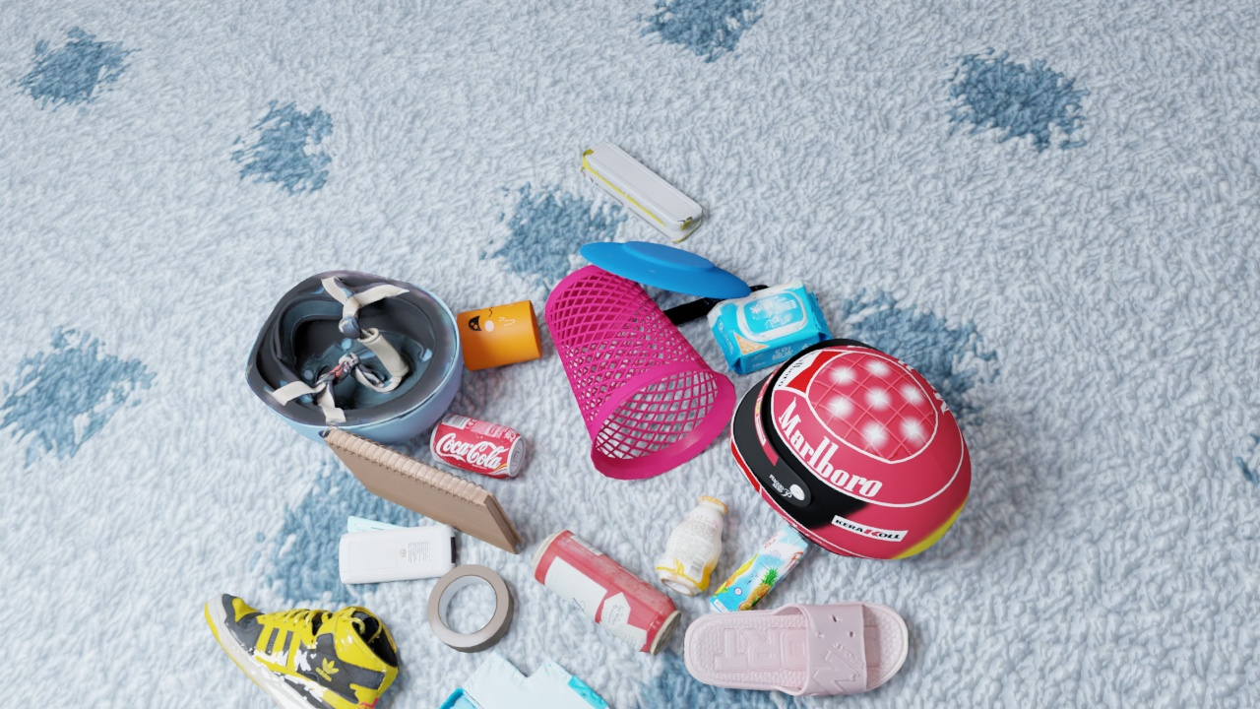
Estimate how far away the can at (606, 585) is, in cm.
100.3
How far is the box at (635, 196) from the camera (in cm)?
131.4
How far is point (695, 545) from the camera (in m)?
0.99
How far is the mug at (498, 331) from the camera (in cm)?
119.6
